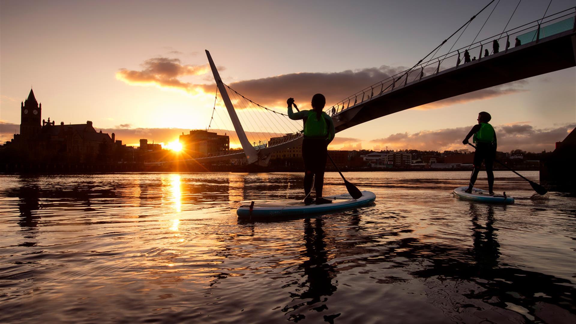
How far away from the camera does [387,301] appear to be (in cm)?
318

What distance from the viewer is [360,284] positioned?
3.66 m

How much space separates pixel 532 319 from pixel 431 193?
54.0 feet

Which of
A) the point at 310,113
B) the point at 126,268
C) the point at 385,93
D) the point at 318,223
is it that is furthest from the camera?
the point at 385,93

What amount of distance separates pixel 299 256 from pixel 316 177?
16.3 feet

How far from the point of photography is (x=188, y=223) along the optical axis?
791 centimetres

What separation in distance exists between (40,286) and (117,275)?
68 centimetres

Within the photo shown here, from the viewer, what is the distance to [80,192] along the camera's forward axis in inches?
794

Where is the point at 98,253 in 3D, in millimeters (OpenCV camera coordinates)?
(-2577, 1241, 4977)

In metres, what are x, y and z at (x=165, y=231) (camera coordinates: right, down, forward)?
(-2.29, 1.30, 6.84)

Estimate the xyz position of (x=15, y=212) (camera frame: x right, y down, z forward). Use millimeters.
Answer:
(-7615, 1402, 10227)

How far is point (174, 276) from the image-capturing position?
389 cm

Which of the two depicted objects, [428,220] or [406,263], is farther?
[428,220]

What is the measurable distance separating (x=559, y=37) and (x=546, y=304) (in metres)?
30.3

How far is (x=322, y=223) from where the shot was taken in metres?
7.86

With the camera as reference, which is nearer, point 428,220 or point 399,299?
point 399,299

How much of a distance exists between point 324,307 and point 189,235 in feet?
13.0

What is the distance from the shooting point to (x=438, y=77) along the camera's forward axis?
117 feet

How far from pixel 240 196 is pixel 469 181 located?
36036 mm

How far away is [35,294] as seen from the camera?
332 centimetres

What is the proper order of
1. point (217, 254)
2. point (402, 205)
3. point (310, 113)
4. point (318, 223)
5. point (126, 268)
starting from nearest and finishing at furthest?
1. point (126, 268)
2. point (217, 254)
3. point (318, 223)
4. point (310, 113)
5. point (402, 205)

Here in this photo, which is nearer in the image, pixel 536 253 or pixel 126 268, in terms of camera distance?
pixel 126 268

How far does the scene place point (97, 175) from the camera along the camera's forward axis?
7106cm
